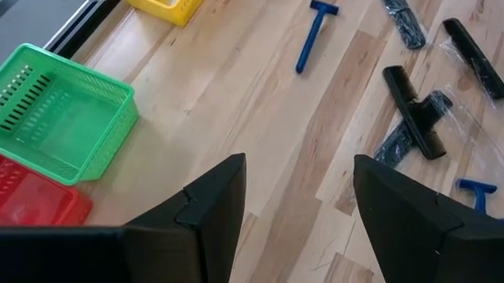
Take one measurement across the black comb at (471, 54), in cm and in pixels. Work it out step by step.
Real size ≈ 12.6 cm
Opposite edges: (447, 19), (502, 98)
Apparent size = sqrt((502 - 447)^2 + (98 - 19)^2) = 96 px
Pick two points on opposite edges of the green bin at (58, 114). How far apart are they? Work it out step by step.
Real size ≈ 11.5 cm
Opposite edges: (28, 166), (77, 64)
Apparent size = sqrt((77 - 28)^2 + (166 - 64)^2) = 113 px
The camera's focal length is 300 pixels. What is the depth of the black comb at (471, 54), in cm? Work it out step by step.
Distance from the camera = focal length * real size / apparent size = 300 * 12.6 / 96 = 39.4 cm
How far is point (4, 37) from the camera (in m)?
1.398
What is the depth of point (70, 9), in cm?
145.1
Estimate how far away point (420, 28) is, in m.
0.401
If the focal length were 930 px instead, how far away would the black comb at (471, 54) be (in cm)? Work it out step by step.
Distance from the camera = focal length * real size / apparent size = 930 * 12.6 / 96 = 122.1 cm
